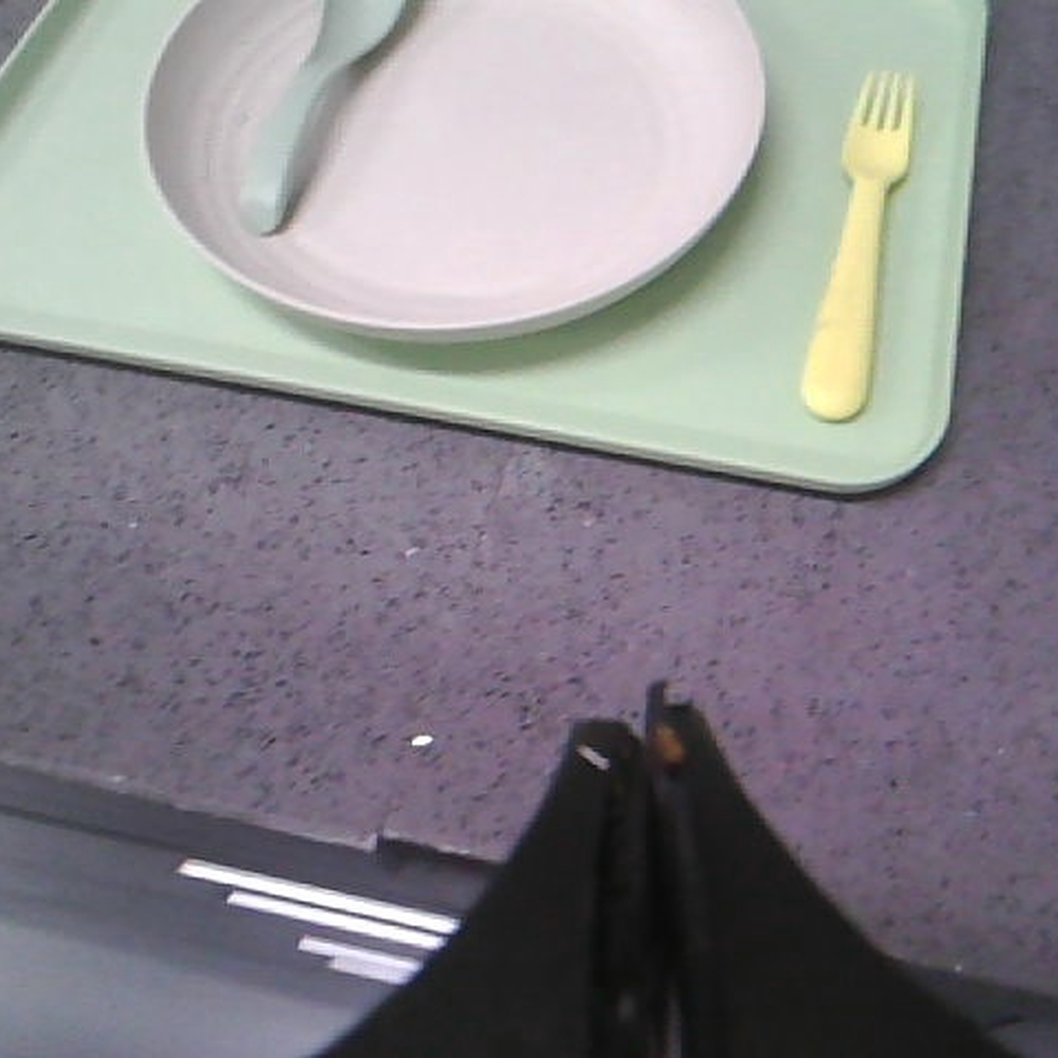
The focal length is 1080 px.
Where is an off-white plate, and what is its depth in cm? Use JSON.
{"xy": [527, 155], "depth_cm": 42.1}
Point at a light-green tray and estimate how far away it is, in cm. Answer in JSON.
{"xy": [51, 247], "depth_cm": 39.6}
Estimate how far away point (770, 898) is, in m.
0.078
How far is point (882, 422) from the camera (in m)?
0.361
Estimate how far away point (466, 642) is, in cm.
32.5
